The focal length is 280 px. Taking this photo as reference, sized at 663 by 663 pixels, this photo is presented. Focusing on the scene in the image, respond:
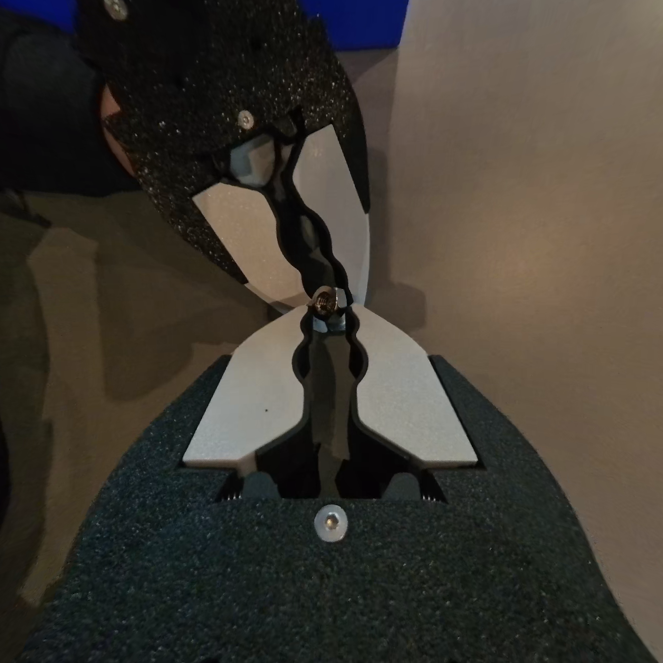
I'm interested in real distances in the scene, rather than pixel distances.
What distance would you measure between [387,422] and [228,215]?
0.341 feet

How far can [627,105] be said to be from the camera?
183mm

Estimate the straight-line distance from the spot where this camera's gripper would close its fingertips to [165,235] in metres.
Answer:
0.14

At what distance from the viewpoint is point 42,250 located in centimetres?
20.0

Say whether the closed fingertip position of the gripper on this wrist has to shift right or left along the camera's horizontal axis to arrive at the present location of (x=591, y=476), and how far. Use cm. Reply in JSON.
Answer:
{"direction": "right", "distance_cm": 13.7}

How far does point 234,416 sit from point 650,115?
30.2 centimetres

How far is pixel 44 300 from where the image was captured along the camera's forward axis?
0.19 meters

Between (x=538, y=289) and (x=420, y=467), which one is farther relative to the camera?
(x=538, y=289)

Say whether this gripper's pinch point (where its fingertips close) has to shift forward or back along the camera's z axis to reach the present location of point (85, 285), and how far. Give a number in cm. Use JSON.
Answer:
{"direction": "forward", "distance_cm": 5.0}

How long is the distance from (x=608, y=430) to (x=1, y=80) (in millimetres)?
370

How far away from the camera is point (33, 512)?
0.17m

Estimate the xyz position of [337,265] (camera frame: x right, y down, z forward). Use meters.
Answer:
(0.003, -0.035, 0.146)

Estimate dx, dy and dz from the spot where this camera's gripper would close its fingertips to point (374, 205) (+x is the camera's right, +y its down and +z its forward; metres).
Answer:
(0.029, -0.073, 0.043)

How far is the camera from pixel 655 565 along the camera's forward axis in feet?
0.45

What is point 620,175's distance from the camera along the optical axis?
0.573 ft

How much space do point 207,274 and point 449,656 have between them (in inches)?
7.78

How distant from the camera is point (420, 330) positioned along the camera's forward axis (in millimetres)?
168

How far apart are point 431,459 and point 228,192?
12.0cm

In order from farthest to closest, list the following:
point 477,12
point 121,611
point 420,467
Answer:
1. point 477,12
2. point 420,467
3. point 121,611

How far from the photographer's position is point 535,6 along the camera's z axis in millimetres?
202

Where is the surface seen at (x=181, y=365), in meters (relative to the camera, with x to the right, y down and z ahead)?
(-0.096, 0.022, 0.177)

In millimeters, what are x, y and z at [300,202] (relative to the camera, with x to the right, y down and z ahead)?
(-14, -58, 126)

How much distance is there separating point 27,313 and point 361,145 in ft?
0.80

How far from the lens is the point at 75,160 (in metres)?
0.17

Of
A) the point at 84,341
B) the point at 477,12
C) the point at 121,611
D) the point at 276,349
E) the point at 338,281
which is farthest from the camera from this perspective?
the point at 477,12

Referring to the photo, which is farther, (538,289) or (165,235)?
(165,235)

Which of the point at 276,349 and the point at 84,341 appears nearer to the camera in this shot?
the point at 276,349
